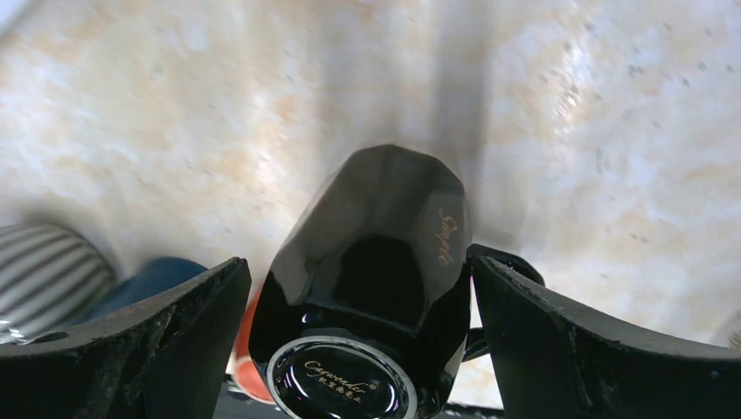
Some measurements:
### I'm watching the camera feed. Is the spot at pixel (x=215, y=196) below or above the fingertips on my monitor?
In the picture, the spot at pixel (x=215, y=196) is above the fingertips.

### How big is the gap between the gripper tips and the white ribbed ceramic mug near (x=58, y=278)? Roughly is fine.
21 cm, roughly.

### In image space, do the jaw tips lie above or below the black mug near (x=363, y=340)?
In the photo, the jaw tips are above the black mug near (x=363, y=340).

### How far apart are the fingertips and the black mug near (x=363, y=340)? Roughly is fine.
The gap is 5 cm.

